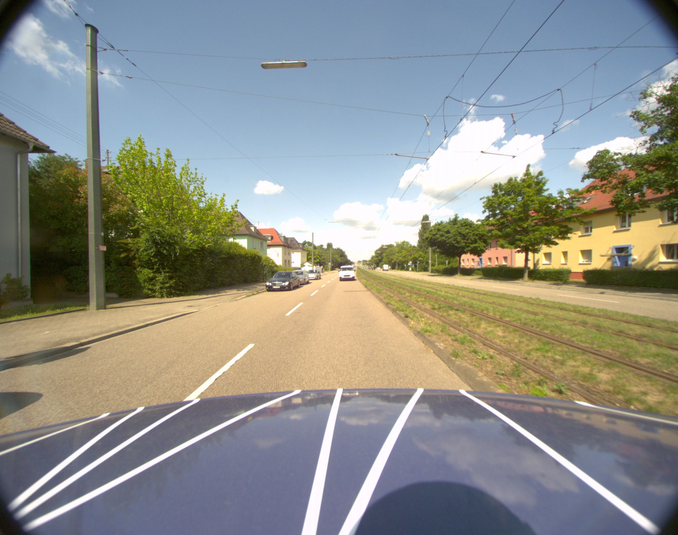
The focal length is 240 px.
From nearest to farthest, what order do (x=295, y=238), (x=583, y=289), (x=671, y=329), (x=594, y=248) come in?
(x=671, y=329) < (x=583, y=289) < (x=594, y=248) < (x=295, y=238)

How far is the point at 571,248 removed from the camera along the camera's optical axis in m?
25.5

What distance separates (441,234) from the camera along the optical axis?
3795cm

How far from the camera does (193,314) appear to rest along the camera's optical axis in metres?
9.20

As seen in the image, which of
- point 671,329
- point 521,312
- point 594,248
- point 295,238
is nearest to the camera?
point 671,329

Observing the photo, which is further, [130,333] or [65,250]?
[65,250]

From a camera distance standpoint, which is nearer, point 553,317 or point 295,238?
point 553,317

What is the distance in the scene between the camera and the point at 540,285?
22.5m

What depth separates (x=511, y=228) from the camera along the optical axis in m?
24.5

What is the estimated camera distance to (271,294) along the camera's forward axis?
51.9 ft

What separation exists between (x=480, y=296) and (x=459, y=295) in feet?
3.47

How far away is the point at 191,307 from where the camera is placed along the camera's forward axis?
11192 millimetres

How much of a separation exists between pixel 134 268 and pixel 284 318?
397 inches

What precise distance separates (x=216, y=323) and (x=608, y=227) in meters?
32.4

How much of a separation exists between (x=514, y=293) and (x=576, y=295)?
3922 mm

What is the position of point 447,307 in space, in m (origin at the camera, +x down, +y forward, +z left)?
(1.46, 9.43, -4.23)

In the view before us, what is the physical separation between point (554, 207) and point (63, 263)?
121ft

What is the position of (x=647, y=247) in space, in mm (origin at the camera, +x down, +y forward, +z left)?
(-1775, 18962, -24483)

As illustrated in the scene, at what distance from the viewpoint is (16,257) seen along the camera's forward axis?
9649 mm

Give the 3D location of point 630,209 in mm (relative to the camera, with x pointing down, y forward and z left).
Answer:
(-3472, 13691, -16705)

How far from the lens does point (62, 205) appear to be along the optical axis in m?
10.5

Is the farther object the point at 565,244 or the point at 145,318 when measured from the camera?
the point at 565,244

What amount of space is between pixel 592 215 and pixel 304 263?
58821 millimetres
